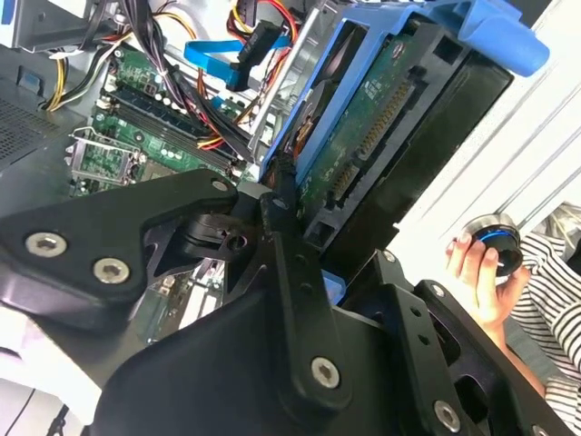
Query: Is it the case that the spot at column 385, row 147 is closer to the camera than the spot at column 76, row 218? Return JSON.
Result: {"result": false}
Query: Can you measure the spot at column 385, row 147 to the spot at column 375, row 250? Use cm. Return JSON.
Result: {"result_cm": 3}
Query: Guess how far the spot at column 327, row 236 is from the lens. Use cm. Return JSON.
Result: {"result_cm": 12}
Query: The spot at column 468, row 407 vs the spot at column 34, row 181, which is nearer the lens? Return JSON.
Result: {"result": "spot at column 468, row 407"}
